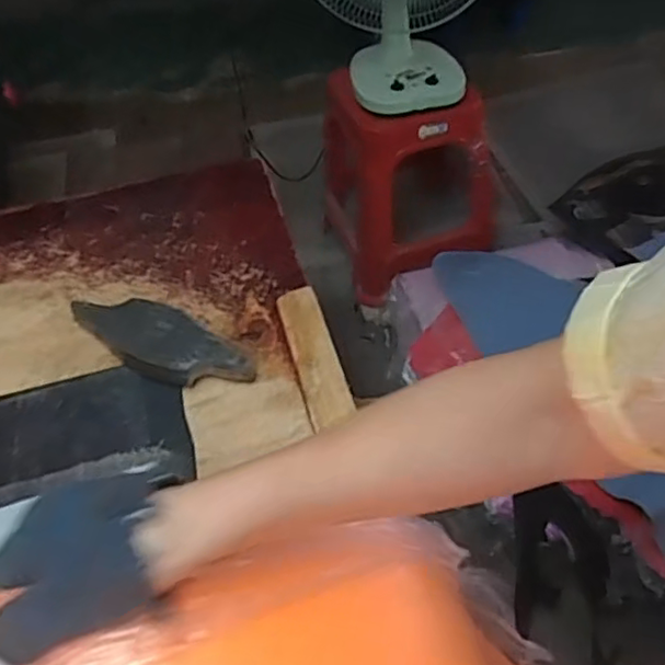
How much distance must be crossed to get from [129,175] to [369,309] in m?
0.933

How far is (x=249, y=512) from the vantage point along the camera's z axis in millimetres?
335

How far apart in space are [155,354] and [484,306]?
1029mm

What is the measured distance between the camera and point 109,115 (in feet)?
6.770

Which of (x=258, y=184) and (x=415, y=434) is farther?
(x=258, y=184)

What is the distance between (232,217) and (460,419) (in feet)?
1.349

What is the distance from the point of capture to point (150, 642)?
1.142ft

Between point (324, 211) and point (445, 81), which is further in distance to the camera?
point (324, 211)

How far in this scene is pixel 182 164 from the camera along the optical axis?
85.75 inches

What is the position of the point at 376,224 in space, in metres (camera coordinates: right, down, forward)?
(0.109, -0.262, 1.573)

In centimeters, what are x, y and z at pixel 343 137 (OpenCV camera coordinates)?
(3.0, -45.5, 152.5)

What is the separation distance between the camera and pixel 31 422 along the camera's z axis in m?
0.559

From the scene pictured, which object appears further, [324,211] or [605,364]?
[324,211]

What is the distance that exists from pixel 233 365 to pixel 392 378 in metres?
0.975

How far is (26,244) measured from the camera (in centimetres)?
68.7

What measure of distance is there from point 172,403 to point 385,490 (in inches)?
10.27

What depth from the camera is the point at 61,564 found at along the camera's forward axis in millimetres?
350

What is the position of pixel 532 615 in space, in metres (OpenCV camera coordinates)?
(0.348, 0.475, 1.189)

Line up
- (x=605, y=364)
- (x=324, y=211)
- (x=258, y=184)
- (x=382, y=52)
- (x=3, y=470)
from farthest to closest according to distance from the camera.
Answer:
(x=324, y=211) → (x=382, y=52) → (x=258, y=184) → (x=3, y=470) → (x=605, y=364)

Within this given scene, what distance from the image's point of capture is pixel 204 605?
362 millimetres

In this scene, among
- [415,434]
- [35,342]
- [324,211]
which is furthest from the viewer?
[324,211]

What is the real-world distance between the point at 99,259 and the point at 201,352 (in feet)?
0.605

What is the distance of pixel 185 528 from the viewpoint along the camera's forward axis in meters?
0.329
